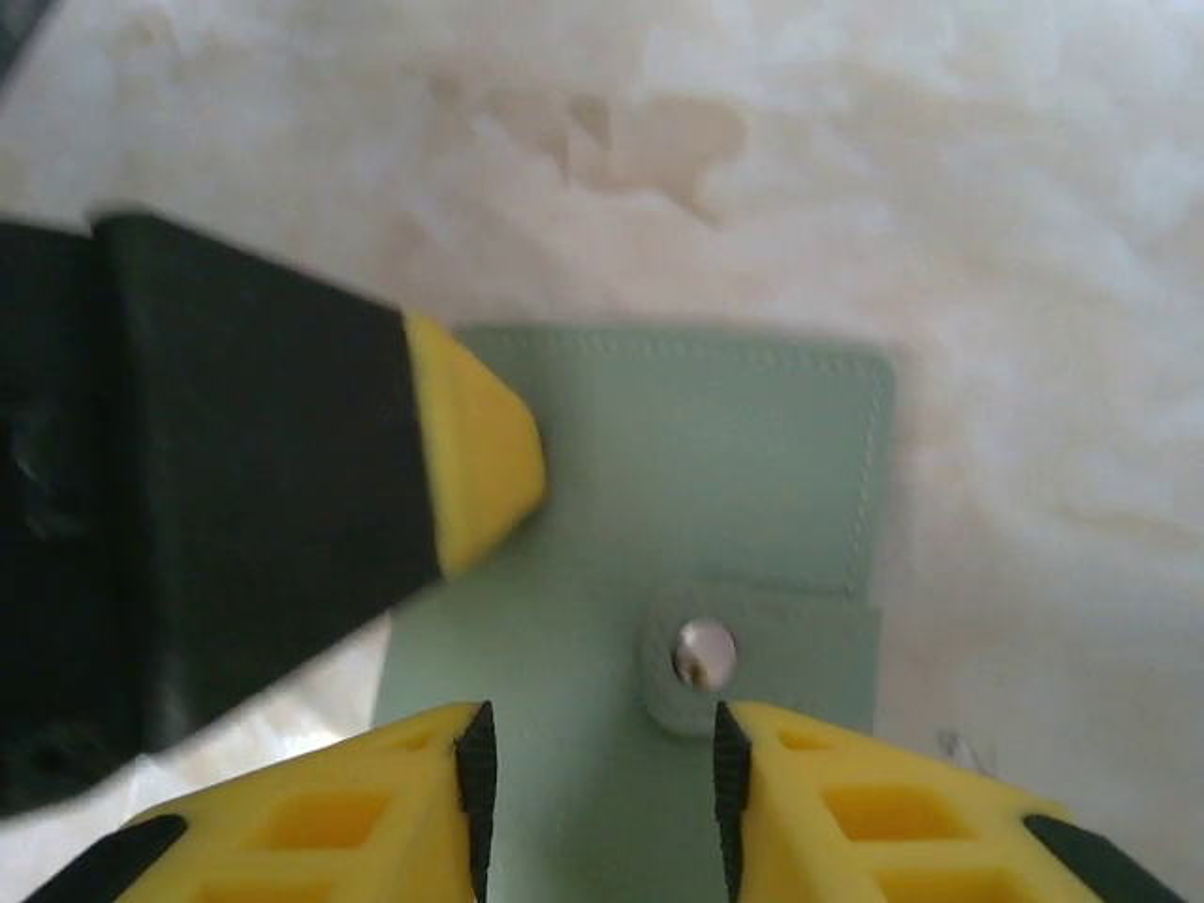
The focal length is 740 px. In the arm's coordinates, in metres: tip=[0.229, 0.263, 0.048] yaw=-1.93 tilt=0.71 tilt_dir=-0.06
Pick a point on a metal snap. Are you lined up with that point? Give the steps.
Metal snap: pixel (706, 653)
Going straight down, the gripper lands at: (648, 715)
Error right in the image ~ 0.010 m
Error up in the image ~ 0.010 m
Image right, in the arm's axes = (cos(yaw), sin(yaw)) = (cos(-1.93), sin(-1.93)) = (-0.352, -0.936)
Image up, in the arm's axes = (-sin(yaw), cos(yaw)) = (0.936, -0.352)
Move = error right * image right + error up * image up = 0.010 * (-0.352, -0.936) + 0.010 * (0.936, -0.352) = (0.006, -0.013) m
Goal = tip + move = (0.229, 0.263) + (0.006, -0.013) = (0.235, 0.250) m
Length of the move = sqrt(0.006**2 + (-0.013)**2) = 0.014 m
Lined up (within 0.02 m)? 0.014 < 0.02, so yes
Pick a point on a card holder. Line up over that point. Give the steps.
Card holder: pixel (734, 452)
Going straight down, the gripper lands at: (648, 715)
Error right in the image ~ 0.016 m
Error up in the image ~ 0.043 m
Image right, in the arm's axes = (cos(yaw), sin(yaw)) = (cos(-1.93), sin(-1.93)) = (-0.352, -0.936)
Image up, in the arm's axes = (-sin(yaw), cos(yaw)) = (0.936, -0.352)
Move = error right * image right + error up * image up = 0.016 * (-0.352, -0.936) + 0.043 * (0.936, -0.352) = (0.035, -0.030) m
Goal = tip + move = (0.229, 0.263) + (0.035, -0.030) = (0.264, 0.233) m
Length of the move = sqrt(0.035**2 + (-0.030)**2) = 0.046 m
Lined up before the move (within 0.02 m)? 0.046 >= 0.02, so no
